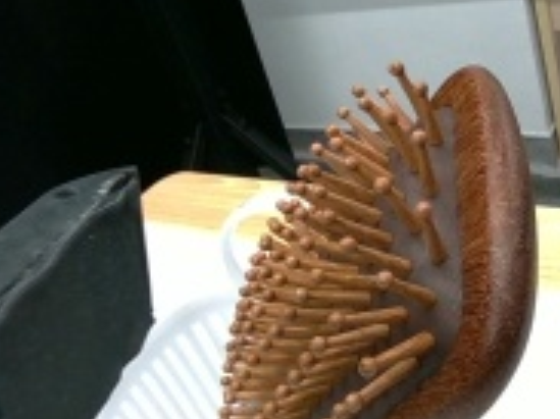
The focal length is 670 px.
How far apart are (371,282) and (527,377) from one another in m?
0.215

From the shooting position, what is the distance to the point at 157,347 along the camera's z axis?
0.894 feet

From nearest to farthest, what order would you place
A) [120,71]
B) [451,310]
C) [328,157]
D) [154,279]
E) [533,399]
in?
[451,310] < [328,157] < [533,399] < [154,279] < [120,71]

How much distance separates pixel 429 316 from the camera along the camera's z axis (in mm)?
115

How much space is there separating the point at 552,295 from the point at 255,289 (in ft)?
0.743

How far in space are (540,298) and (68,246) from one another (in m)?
0.305

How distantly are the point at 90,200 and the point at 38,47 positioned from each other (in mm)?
1499

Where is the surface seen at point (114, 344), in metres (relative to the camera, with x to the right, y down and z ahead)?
(-0.021, 0.018, 0.093)

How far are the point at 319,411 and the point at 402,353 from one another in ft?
0.133

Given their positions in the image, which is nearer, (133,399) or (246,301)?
(246,301)

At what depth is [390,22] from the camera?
4.849ft

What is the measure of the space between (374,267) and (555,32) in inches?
53.22

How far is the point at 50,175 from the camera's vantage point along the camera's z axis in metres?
1.539

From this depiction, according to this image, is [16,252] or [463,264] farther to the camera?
[463,264]

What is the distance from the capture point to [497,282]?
0.345 ft

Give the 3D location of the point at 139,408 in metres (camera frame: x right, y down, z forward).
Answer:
(-0.050, 0.072, 0.258)

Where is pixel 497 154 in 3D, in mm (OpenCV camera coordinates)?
(40, -10, 119)

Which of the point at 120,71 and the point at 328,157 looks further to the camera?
the point at 120,71

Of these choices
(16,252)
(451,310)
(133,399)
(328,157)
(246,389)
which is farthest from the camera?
(133,399)

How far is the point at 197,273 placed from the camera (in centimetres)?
47.3

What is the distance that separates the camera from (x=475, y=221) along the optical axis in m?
0.115

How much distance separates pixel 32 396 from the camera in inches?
2.99

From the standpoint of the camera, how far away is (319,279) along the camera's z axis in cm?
12.9
